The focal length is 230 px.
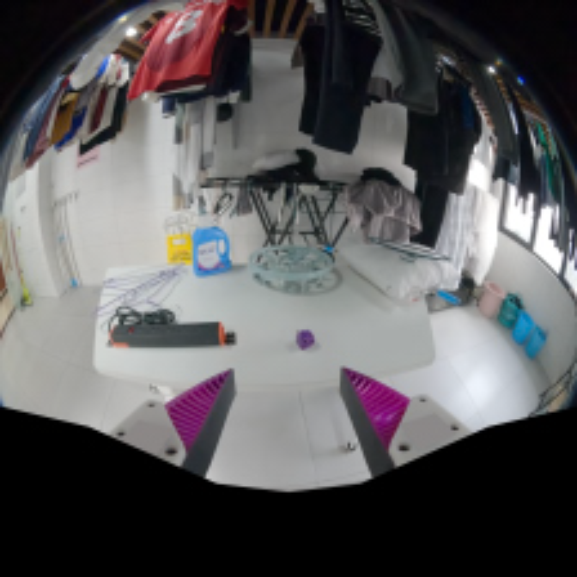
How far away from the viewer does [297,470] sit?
2.682 ft

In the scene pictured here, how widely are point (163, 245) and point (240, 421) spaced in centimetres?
165.8

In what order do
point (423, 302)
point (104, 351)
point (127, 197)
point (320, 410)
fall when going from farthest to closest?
point (127, 197) > point (320, 410) > point (423, 302) > point (104, 351)

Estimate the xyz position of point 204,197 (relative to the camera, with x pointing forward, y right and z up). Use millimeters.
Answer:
(1259, -524, 564)

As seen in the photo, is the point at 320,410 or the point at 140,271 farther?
the point at 320,410

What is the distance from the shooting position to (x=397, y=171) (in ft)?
5.848

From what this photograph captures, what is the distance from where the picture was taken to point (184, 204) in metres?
1.149

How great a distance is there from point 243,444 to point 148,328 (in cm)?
83.5

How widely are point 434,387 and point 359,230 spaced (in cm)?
126.3

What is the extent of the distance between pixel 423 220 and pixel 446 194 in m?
0.300

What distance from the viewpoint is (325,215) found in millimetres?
1879

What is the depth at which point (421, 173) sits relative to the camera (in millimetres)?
1198

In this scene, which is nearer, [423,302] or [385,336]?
[385,336]

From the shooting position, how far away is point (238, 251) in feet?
6.656

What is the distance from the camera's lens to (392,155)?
169.9cm

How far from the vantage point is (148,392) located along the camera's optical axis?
108.8 cm

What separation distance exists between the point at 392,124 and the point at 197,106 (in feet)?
5.631

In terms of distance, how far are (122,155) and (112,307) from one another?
5.579 feet

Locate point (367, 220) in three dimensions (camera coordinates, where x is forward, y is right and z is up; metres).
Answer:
(1.374, 0.513, 0.441)

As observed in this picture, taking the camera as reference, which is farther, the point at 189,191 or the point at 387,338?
the point at 189,191

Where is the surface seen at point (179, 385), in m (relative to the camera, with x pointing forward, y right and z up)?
(0.407, -0.234, -0.208)

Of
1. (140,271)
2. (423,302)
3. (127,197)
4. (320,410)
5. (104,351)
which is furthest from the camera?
(127,197)

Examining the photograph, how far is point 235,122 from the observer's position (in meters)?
1.392
